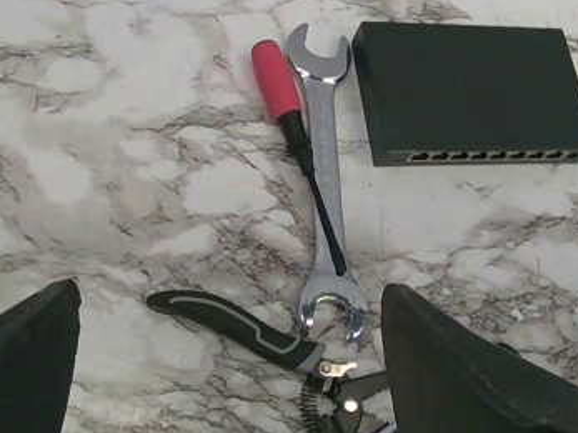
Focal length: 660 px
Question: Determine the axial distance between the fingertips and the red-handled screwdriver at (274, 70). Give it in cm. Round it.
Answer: 27 cm

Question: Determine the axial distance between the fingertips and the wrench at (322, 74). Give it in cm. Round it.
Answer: 28 cm

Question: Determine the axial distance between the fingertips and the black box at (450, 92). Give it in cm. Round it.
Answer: 27 cm

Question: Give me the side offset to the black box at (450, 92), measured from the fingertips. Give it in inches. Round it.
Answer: right 5 in

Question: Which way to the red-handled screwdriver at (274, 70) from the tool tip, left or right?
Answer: right

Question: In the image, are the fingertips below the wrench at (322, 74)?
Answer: yes

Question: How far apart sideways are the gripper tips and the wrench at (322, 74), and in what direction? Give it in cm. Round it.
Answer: right 5 cm

